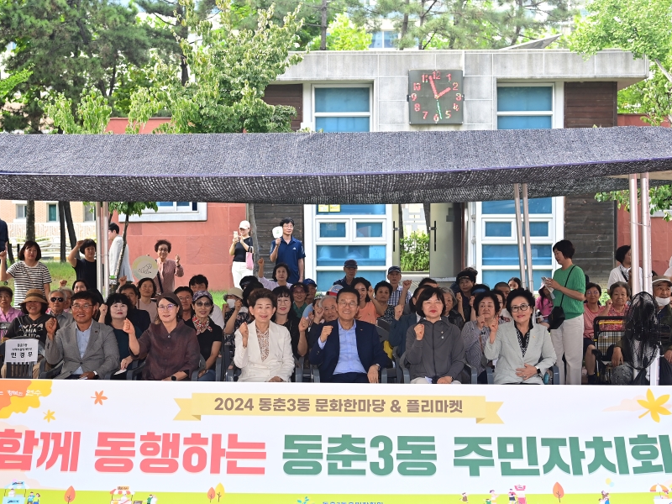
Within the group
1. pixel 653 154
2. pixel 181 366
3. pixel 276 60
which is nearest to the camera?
pixel 653 154

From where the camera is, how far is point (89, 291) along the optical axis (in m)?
6.91

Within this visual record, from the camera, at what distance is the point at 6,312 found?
7.30 m

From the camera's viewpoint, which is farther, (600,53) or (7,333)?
(600,53)

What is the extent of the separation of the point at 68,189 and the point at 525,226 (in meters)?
4.99

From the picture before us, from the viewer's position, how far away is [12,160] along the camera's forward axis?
15.6 feet

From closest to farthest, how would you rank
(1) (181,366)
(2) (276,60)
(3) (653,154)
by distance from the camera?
(3) (653,154) → (1) (181,366) → (2) (276,60)

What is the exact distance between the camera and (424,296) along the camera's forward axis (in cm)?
600

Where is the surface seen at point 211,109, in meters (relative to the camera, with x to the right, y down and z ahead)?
(-1.96, -2.24, 12.79)

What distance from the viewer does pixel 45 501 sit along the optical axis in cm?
466

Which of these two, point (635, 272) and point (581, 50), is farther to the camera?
point (581, 50)

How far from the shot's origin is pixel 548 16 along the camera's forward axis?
28508mm

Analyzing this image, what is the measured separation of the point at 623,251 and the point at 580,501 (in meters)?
4.80

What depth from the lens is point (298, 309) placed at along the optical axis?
8179mm

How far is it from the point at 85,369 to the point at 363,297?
264 cm

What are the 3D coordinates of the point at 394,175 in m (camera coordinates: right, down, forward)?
(0.35, -0.45, 4.86)

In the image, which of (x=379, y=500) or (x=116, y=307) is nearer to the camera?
(x=379, y=500)

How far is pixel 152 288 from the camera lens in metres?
8.04

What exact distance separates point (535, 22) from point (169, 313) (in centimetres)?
2491

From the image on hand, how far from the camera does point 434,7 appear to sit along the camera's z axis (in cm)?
2908

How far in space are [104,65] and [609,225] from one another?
1364cm

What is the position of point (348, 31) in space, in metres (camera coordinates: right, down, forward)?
(0.52, -9.40, 34.66)

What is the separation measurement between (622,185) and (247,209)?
7858mm
